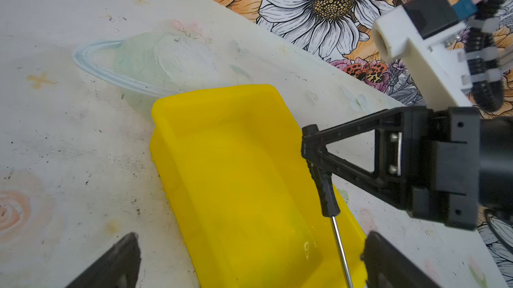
Relative to my fingers, the screwdriver at pixel x=326, y=194 is on my right.
Only counting the approach direction, the screwdriver at pixel x=326, y=194 is forward of the fingertip plane by 8.0 cm.
